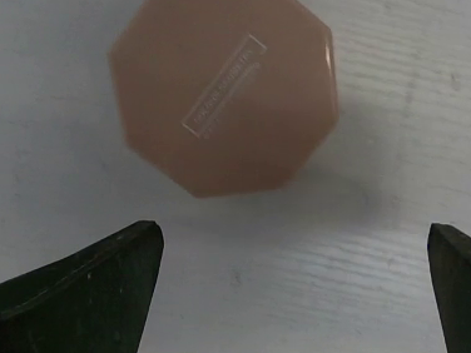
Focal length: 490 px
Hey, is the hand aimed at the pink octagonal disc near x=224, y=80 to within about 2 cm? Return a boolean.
False

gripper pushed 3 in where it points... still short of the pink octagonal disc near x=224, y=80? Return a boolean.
False

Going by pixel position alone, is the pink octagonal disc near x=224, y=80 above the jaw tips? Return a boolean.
True

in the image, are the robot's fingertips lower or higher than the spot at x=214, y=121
Lower

